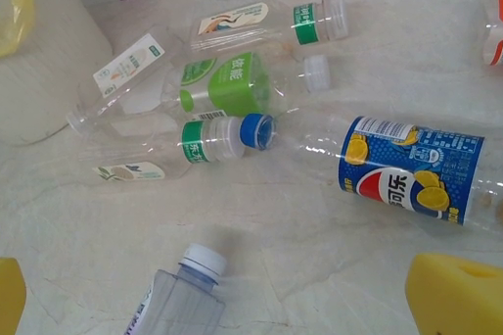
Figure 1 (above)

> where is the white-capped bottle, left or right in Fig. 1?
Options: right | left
left
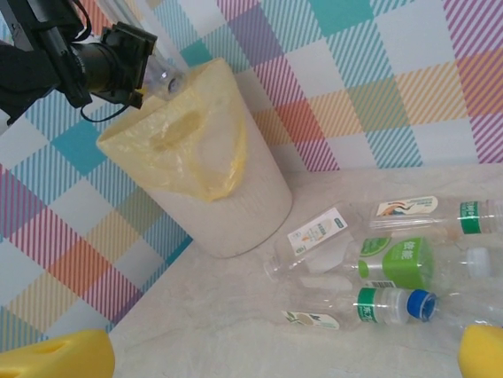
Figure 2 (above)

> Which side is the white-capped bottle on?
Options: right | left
right
